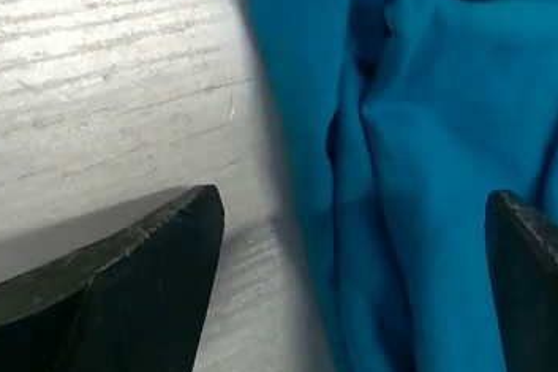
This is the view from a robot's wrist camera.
Q: Please report the distance between the fingertips and the teal t-shirt near [511, 111]. I need it in cm.
A: Approximately 7.1 centimeters.
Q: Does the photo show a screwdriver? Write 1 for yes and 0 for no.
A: 0
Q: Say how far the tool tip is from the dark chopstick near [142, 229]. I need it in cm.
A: Not visible.
